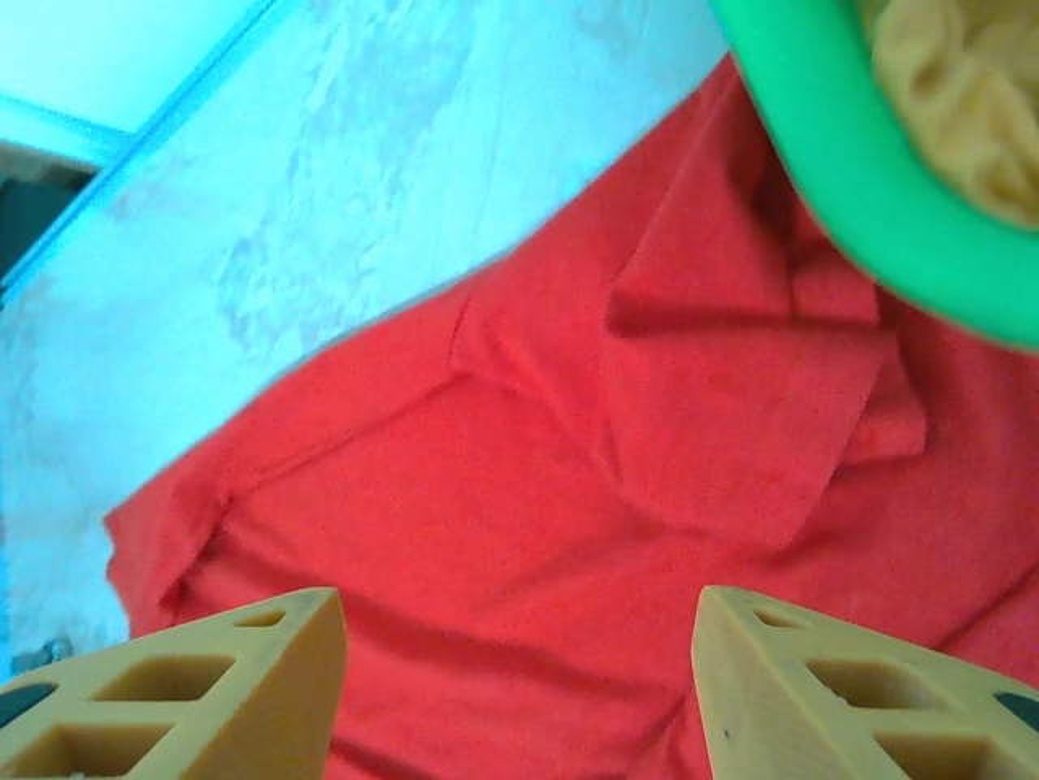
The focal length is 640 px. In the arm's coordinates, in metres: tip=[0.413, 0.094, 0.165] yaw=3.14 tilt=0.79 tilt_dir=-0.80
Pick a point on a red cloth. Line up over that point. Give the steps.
Red cloth: pixel (669, 402)
Where the gripper would land: (755, 520)
Offset right in the image ≈ -0.022 m
Offset up in the image ≈ 0.037 m
Image right, in the arm's axes = (cos(yaw), sin(yaw)) = (cos(3.14), sin(3.14)) = (-1.000, 0.002)
Image up, in the arm's axes = (-sin(yaw), cos(yaw)) = (-0.002, -1.000)
Move = offset right * image right + offset up * image up = -0.022 * (-1.000, 0.002) + 0.037 * (-0.002, -1.000) = (0.022, -0.037) m
New position = tip + move = (0.413, 0.094) + (0.022, -0.037) = (0.435, 0.057) m
Distance to move = sqrt(0.022^2 + (-0.037)^2) = 0.043 m
Already lined up (within 0.02 m)? 0.043 >= 0.02, so no
